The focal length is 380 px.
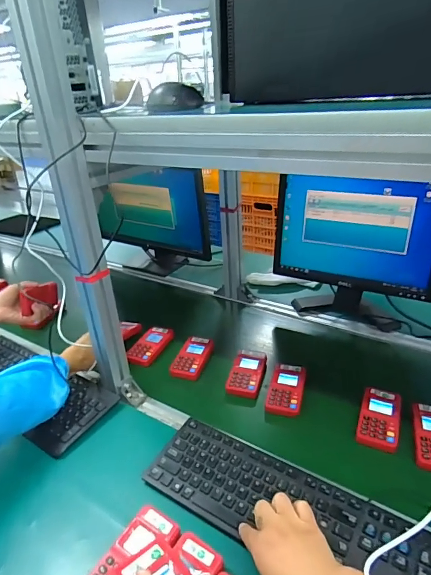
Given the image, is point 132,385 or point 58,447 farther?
point 132,385

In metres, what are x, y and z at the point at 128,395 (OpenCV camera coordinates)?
(-0.164, 0.204, 0.724)

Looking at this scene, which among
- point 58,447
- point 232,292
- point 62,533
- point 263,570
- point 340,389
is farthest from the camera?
point 232,292

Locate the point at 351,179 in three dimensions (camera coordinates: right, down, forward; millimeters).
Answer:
(299, -237, 839)

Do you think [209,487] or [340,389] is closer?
[209,487]

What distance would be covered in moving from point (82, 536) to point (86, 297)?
1.123ft

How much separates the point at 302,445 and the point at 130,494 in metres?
0.365

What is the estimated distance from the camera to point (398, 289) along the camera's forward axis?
0.850m

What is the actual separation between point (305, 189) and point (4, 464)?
0.794 meters

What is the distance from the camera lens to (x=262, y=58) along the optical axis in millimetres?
528

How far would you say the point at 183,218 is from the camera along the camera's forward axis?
1116 mm

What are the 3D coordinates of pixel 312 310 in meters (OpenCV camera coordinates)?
(0.252, 0.059, 0.997)

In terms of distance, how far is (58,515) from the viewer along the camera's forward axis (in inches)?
21.18

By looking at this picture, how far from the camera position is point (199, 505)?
52.2 centimetres

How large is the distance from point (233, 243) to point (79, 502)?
65.5 cm

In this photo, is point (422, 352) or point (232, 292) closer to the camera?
point (422, 352)

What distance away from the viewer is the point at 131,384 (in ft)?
2.410

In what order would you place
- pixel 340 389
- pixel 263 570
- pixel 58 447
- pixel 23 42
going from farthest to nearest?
pixel 340 389 → pixel 58 447 → pixel 23 42 → pixel 263 570

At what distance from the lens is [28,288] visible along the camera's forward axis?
871 mm

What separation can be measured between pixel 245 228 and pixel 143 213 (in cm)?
89.1

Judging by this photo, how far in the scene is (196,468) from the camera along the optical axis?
1.855 feet

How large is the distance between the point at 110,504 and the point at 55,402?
0.190m

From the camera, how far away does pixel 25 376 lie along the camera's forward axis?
2.052 feet
